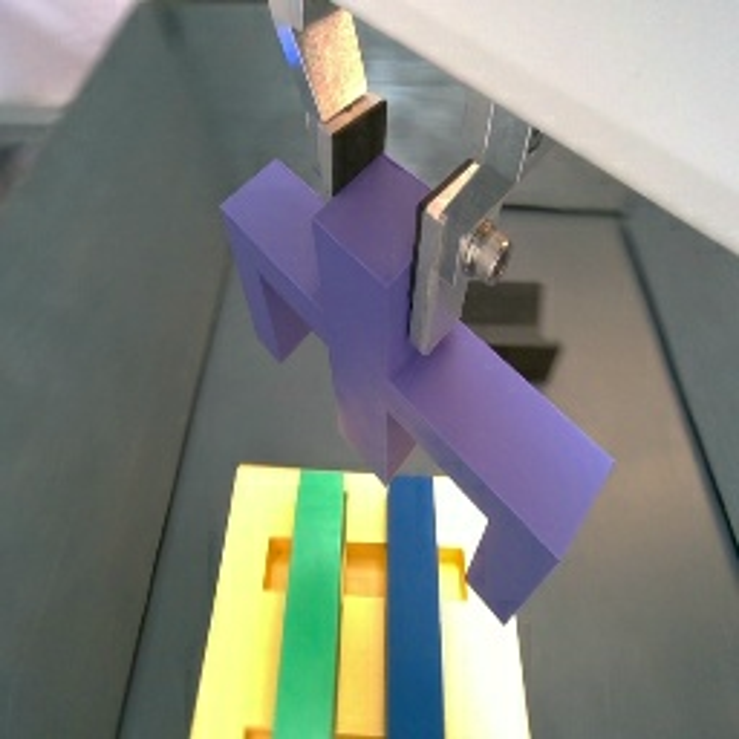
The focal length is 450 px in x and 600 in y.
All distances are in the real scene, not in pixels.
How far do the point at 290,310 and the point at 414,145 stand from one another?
18.47 inches

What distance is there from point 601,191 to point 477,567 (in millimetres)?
596

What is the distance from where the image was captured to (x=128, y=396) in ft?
1.41

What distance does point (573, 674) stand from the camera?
0.37 m

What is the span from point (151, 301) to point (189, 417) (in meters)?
0.10

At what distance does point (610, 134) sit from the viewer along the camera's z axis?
0.06 m

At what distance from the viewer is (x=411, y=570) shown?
330mm

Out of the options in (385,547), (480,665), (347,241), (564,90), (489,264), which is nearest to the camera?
(564,90)

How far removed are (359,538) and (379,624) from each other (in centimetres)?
5.3

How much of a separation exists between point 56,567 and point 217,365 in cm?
22.3

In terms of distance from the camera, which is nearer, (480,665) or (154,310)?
(480,665)

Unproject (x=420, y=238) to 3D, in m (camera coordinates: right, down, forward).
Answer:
(0.016, -0.027, 0.123)

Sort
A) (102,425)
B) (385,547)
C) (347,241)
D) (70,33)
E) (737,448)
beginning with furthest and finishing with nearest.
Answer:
(70,33)
(737,448)
(102,425)
(385,547)
(347,241)

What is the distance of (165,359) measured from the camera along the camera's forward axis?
47.5 centimetres

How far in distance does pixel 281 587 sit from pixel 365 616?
7.7 cm

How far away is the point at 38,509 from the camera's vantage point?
347 mm

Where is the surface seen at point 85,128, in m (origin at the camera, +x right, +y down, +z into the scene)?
(-0.294, -0.195, 0.476)

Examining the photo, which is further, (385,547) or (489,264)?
(385,547)

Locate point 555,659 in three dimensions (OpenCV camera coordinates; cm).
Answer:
(16.3, 18.0, 37.5)

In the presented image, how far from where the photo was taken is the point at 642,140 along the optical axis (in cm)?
6.0

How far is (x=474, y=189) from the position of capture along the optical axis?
0.11 m

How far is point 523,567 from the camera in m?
0.15

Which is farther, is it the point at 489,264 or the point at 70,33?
the point at 70,33
